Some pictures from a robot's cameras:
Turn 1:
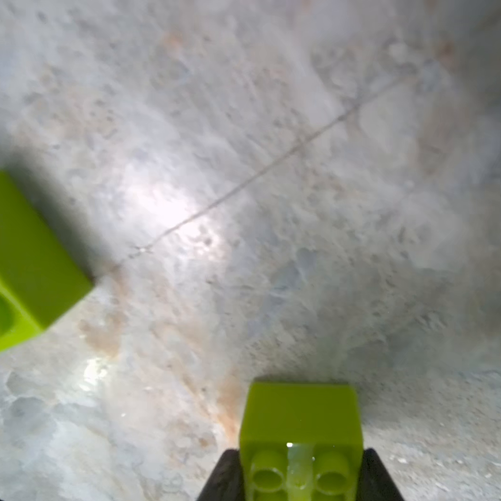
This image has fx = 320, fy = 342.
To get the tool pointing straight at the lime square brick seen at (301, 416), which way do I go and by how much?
0.1 inches right; 0.7 inches up
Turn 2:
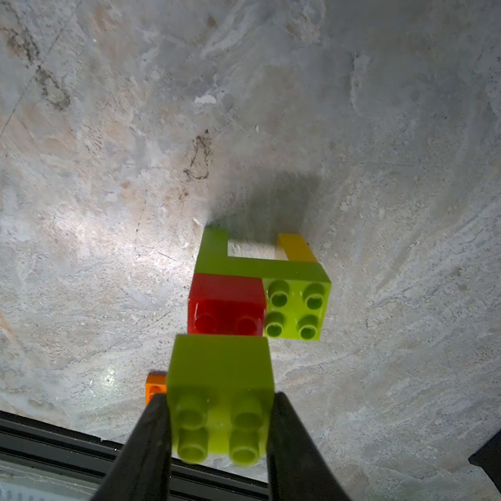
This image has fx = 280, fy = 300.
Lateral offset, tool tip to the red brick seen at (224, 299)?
0.1 inches right
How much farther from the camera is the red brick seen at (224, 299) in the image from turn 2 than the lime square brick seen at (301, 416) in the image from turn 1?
0.9 inches
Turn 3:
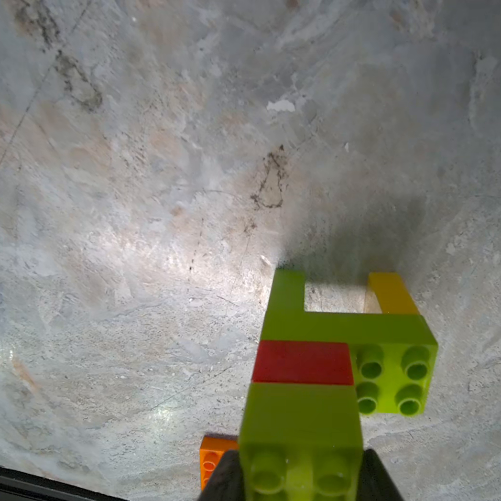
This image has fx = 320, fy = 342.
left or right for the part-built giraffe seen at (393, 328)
right
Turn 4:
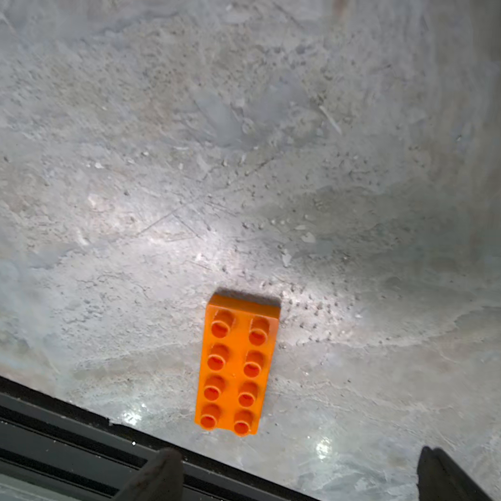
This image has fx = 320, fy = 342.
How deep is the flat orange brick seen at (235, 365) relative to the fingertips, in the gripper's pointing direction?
2.1 inches
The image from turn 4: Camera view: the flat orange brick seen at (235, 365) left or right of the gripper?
left
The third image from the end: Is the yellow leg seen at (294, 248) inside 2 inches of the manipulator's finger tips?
no
